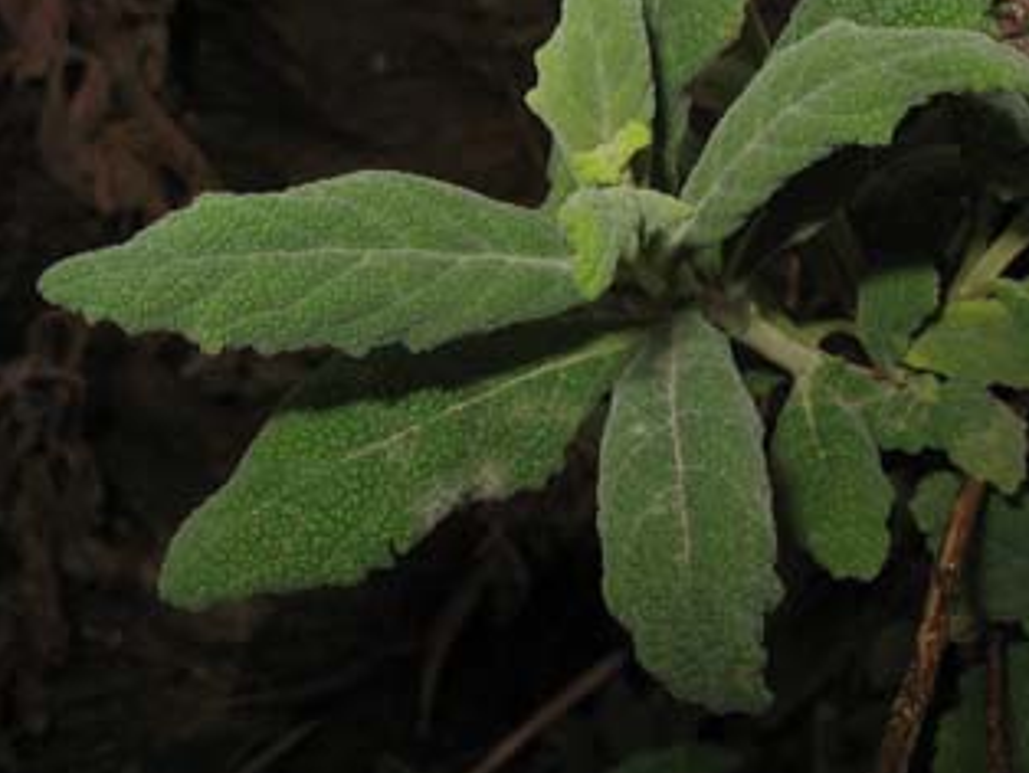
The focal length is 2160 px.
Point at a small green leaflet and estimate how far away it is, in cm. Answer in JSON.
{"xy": [329, 270], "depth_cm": 25.2}
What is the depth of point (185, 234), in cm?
24.9
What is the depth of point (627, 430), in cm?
26.9
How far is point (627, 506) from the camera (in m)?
0.26
